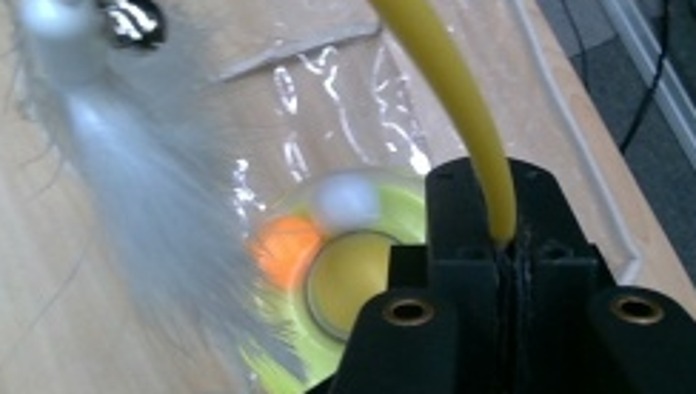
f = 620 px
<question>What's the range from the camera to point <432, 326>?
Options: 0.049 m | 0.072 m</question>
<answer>0.072 m</answer>
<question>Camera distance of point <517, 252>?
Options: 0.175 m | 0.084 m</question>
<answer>0.084 m</answer>
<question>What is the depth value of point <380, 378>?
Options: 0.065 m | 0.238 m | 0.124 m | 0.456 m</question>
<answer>0.065 m</answer>
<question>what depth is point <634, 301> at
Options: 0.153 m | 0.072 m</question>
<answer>0.072 m</answer>
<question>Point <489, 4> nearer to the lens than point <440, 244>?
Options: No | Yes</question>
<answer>No</answer>
